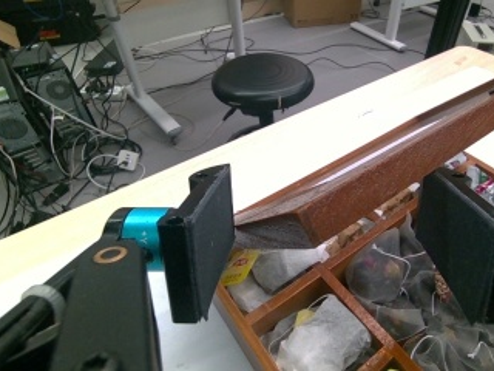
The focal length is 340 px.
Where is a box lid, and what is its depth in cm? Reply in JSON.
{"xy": [402, 159], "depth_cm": 8.2}
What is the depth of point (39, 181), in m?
1.242
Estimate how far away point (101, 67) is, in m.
1.851
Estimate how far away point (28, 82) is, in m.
1.229
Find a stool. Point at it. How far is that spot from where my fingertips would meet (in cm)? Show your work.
Where the fingertips would meet: pixel (325, 207), depth ≈ 11.4 cm
Stool: pixel (264, 79), depth ≈ 98.7 cm
Ahead = object depth - fingertip depth = 98.7 - 11.4 = 87.3 cm
Right of the fingertips ≈ -10.4 cm
Down from the fingertips ≈ -31.9 cm
Total distance = √(ahead² + right² + down²) = √(87.3² + (-10.4)² + (-31.9)²) = 93.5 cm
